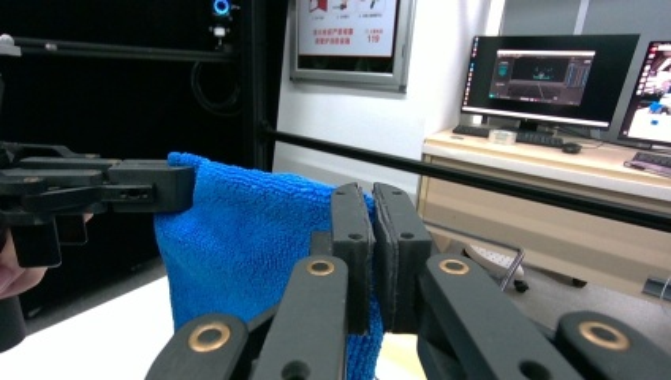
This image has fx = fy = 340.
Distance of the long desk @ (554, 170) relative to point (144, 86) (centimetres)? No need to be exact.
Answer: 150 centimetres
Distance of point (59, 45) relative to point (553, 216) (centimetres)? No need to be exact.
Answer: 169 centimetres
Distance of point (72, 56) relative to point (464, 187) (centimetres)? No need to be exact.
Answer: 142 centimetres
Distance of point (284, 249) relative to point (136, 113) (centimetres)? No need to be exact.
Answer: 139 centimetres
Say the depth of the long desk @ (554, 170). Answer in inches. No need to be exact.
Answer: 45 inches
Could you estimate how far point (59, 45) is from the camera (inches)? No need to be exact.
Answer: 40 inches
